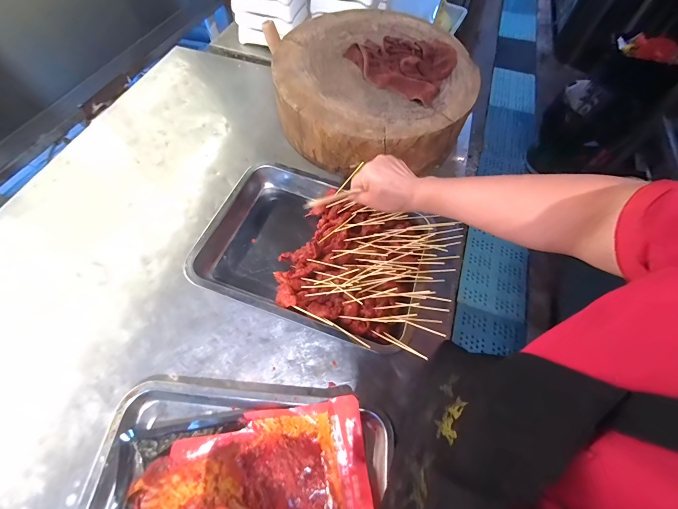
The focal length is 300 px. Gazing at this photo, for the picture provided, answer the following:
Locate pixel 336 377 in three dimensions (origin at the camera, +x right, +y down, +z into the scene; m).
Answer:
(-0.004, 0.175, 0.429)

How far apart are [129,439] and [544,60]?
2772 millimetres

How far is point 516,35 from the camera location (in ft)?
6.75

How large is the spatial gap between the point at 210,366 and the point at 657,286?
469 millimetres

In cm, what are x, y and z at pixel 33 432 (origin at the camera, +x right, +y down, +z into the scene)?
(-38.7, 22.5, 38.1)

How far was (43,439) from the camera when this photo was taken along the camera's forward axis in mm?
374

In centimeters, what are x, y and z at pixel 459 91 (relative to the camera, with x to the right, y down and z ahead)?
(22.7, -30.8, 56.9)

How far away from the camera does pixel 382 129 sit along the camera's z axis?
0.52m

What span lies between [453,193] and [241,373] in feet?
1.23

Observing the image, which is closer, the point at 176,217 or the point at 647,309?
the point at 647,309

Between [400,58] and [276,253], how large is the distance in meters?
0.44

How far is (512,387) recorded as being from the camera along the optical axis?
218mm

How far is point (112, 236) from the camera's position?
0.54 meters

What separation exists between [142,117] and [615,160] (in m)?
2.19

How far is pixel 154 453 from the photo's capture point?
362mm

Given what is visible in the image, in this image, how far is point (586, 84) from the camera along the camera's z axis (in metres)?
1.30

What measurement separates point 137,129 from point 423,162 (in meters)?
0.61

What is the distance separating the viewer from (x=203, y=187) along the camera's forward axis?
575mm

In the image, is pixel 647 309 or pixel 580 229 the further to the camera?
pixel 580 229

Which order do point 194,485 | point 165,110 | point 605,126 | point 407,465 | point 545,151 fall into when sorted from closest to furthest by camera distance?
point 407,465 → point 194,485 → point 165,110 → point 605,126 → point 545,151

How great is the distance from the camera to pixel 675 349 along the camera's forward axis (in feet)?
0.54

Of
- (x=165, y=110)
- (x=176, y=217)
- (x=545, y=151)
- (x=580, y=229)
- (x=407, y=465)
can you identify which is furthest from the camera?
(x=545, y=151)

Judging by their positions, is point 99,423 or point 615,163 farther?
point 615,163
